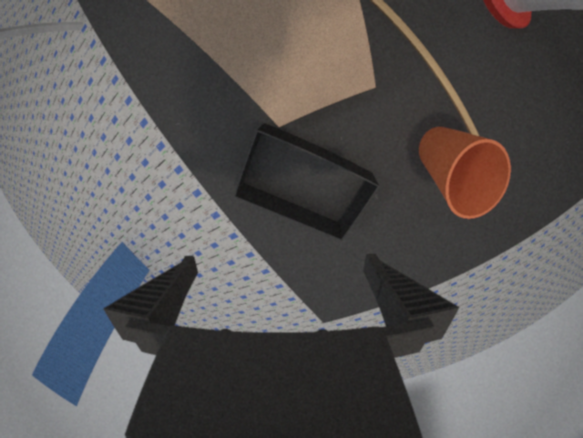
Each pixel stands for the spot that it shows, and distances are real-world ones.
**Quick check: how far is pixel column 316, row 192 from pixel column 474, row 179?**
Approximately 210 mm.

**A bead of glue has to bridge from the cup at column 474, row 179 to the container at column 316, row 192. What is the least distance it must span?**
Approximately 64 mm.

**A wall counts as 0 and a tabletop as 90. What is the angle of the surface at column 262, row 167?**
Approximately 90 deg.

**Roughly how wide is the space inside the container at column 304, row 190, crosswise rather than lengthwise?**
Approximately 87 mm.

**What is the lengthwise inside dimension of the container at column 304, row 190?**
Approximately 149 mm.

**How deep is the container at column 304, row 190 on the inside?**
Approximately 39 mm.

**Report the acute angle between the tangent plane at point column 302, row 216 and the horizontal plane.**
Approximately 90 deg.

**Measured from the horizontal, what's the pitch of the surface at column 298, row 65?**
Approximately 46 deg.

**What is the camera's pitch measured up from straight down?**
Approximately 35 deg.

